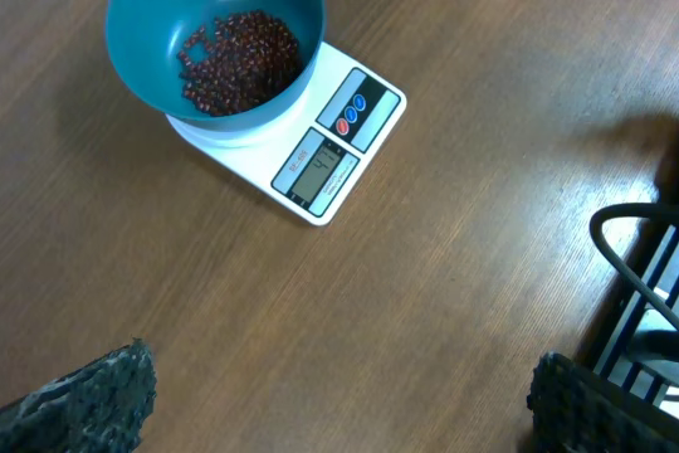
<question>Does the scale at pixel (303, 156) appear on the left or right relative to the tool tip? Tell me briefly.</question>
<answer>Hmm, left.</answer>
<question>Please report the left/right offset of the bowl at pixel (150, 24) from the gripper. Measure in meters. Tell me briefly.</question>
<answer>About 0.171 m to the left, I think.</answer>
<question>What's the camera depth reading for the scale at pixel (303, 156)? Measure in meters. Tell me briefly.</question>
<answer>Approximately 0.377 m.</answer>
<question>how far ahead of the gripper tips is the bowl at pixel (150, 24) along its axis
Measure in meters. Tell me briefly.</question>
<answer>Estimated 0.316 m.</answer>
